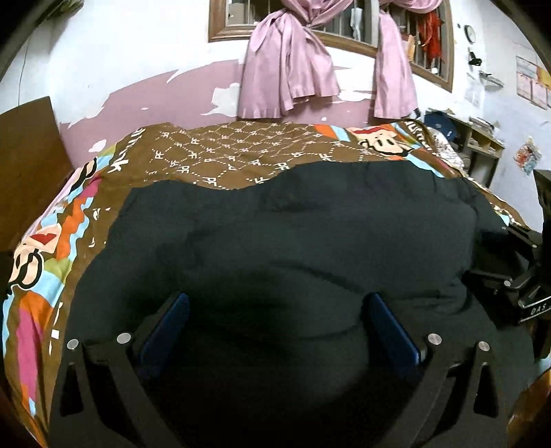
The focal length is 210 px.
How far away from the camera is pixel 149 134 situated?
0.57 meters

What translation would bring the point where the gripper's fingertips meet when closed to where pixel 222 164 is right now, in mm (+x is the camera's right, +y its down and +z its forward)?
(-114, -176, 287)

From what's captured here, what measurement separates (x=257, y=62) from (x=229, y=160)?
61.9 cm

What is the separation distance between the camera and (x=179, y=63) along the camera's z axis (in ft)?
2.10

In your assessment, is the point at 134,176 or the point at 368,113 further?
the point at 368,113

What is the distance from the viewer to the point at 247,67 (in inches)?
28.18

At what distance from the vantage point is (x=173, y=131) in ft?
1.94

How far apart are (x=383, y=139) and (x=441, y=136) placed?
46.1 centimetres

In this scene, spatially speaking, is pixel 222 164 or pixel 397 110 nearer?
pixel 222 164

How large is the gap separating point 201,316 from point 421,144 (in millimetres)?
1158

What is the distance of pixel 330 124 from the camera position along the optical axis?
1.03 m

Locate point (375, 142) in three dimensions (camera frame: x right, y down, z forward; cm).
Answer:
(44.4, -39.9, 81.6)

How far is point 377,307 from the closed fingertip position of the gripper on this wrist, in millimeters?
63

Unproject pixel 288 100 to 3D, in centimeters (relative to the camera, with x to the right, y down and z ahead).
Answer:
(4.7, -56.7, 78.6)

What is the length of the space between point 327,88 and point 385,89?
0.39 metres

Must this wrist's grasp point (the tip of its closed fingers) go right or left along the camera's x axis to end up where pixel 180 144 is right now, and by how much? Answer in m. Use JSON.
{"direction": "left", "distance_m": 0.294}

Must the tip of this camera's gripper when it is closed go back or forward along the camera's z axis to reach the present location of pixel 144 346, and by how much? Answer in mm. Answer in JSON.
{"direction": "back", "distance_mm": 70}

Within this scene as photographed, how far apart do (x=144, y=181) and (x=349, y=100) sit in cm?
107.7

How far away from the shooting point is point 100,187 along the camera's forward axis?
0.45 m

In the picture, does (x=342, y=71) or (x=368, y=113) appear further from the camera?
(x=368, y=113)

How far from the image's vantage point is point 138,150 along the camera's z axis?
0.52m

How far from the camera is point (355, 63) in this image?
805 millimetres

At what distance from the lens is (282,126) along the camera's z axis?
2.586 feet

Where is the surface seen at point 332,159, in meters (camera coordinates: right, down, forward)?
(0.125, -0.162, 0.442)

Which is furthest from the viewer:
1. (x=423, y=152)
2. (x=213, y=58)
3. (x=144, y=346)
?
(x=423, y=152)

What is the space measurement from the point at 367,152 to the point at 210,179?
0.37m

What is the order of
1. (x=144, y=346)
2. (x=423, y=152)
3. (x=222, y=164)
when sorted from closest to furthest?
(x=144, y=346)
(x=222, y=164)
(x=423, y=152)
